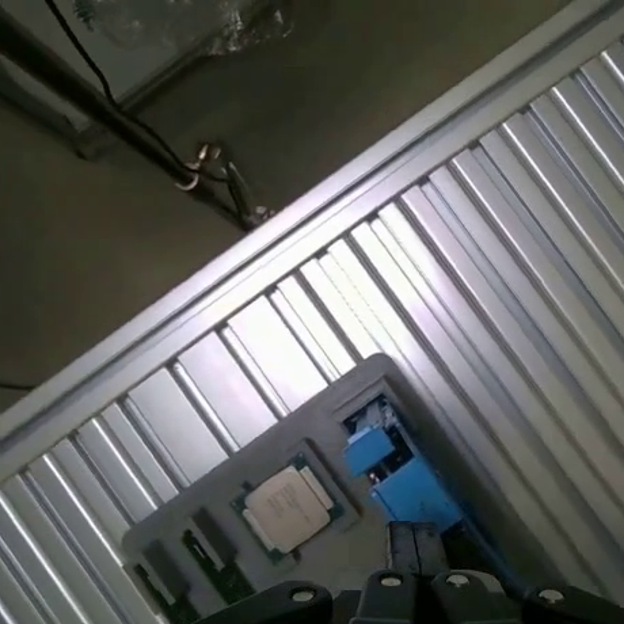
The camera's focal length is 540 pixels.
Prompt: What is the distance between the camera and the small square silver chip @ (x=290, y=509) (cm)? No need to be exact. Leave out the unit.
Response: 31

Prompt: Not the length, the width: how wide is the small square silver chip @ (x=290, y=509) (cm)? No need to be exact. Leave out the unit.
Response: 5

